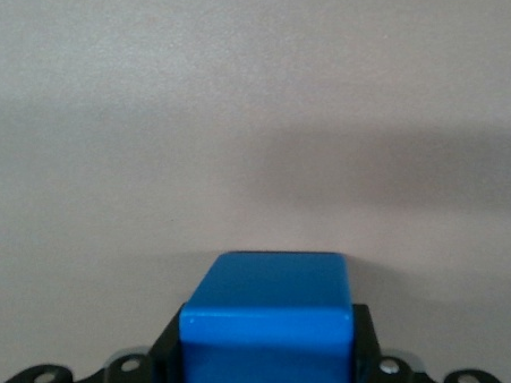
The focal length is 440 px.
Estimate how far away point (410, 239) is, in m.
0.166
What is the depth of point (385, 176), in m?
0.163
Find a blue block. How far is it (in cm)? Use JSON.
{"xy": [266, 322], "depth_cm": 12.4}
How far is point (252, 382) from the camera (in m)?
0.126
